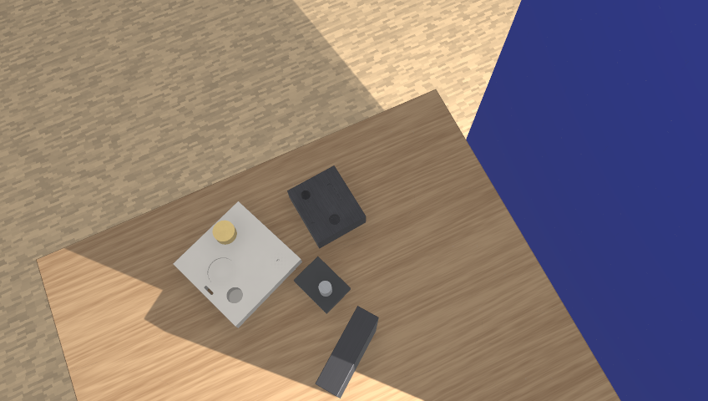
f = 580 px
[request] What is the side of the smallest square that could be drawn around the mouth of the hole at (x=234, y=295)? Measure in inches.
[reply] 1.1
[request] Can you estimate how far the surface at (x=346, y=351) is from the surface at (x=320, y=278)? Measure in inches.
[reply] 8.0
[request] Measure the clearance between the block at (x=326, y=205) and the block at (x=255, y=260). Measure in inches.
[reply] 1.5
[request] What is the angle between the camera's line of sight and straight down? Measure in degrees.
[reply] 20
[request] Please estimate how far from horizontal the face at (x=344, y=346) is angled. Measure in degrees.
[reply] 0
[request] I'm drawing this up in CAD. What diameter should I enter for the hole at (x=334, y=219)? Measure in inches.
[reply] 0.8
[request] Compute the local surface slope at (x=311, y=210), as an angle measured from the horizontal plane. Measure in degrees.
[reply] 0
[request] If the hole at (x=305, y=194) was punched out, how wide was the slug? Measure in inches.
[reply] 0.7
